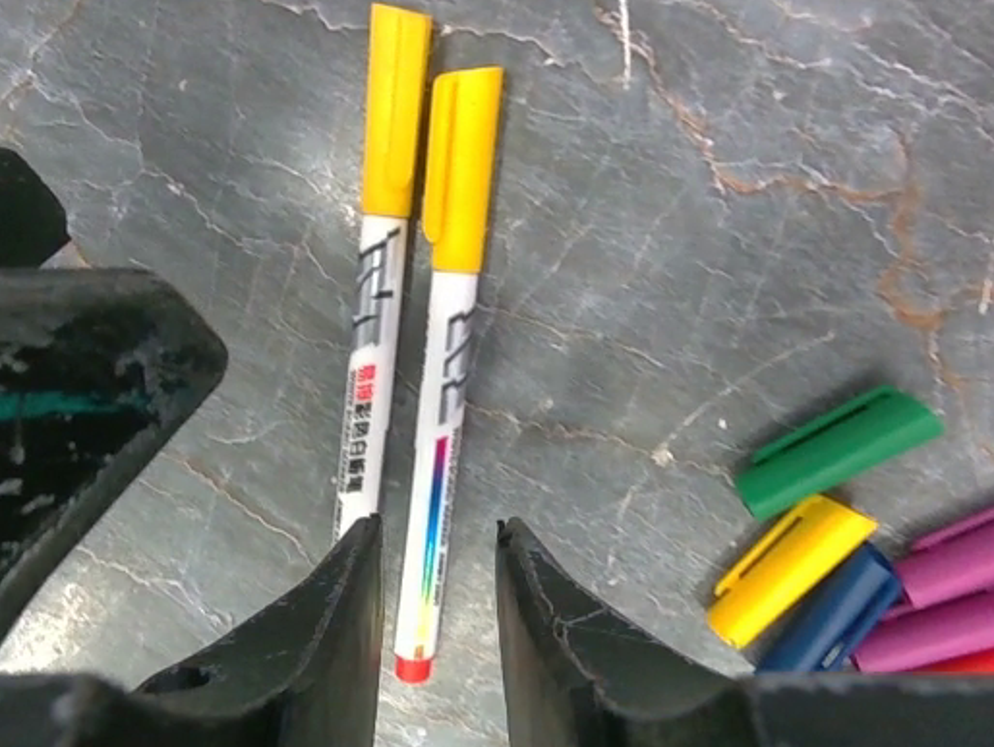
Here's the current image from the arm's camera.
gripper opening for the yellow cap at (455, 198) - 13 mm
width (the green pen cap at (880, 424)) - 14 mm
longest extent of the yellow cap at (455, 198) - 38 mm
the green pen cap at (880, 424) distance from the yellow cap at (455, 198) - 100 mm
